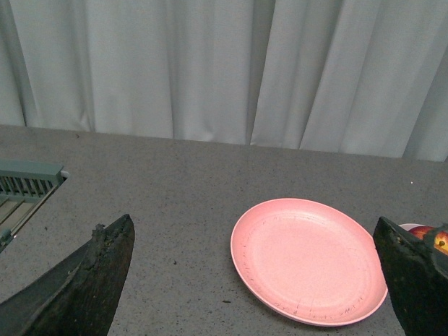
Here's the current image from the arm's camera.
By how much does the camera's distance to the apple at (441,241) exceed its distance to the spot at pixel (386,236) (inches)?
It's 11.5 in deeper.
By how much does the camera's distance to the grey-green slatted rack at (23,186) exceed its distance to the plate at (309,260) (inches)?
It's 6.6 in deeper.
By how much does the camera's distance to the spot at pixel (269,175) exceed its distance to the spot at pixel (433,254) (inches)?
It's 21.7 in deeper.
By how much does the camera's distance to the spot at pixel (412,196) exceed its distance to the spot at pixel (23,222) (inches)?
It's 4.5 in deeper.
